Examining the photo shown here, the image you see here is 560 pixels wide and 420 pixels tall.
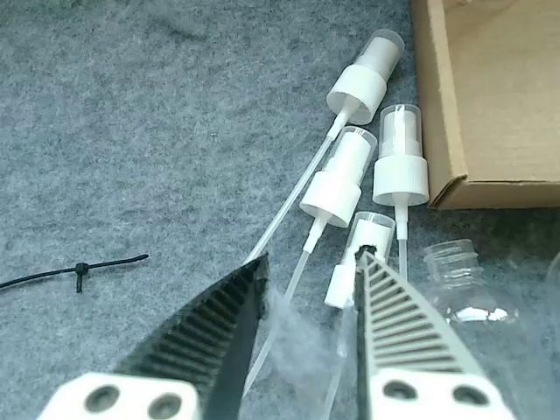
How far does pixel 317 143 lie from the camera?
191mm

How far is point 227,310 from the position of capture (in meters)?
0.107

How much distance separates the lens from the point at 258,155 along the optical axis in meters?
0.194

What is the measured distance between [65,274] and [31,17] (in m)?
0.162

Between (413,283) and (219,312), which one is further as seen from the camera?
(413,283)

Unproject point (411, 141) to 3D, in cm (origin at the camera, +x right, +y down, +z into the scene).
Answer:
(5.6, -2.9, 16.7)

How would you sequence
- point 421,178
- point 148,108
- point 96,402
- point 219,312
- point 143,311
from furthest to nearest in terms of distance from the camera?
point 148,108, point 143,311, point 421,178, point 219,312, point 96,402

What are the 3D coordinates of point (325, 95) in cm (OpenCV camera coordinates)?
(2.3, -5.7, 19.7)

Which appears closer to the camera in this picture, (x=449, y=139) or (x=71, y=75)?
(x=449, y=139)

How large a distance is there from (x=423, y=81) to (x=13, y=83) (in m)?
0.226

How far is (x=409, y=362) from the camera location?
3.37 inches

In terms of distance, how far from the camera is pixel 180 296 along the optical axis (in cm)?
18.4

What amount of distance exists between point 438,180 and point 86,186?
17.0 cm

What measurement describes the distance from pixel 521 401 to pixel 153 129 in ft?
0.671

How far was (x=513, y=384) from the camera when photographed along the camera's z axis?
0.154 m

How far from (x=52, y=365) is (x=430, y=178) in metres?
0.190

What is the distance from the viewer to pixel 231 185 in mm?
193

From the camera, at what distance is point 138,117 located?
211 mm

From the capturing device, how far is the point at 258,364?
0.170 m

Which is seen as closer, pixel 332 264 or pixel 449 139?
pixel 449 139

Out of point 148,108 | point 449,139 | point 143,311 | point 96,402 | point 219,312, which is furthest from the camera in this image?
point 148,108

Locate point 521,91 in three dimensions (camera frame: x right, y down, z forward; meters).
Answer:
(0.109, -0.054, 0.179)

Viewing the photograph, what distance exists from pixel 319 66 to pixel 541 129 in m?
0.105
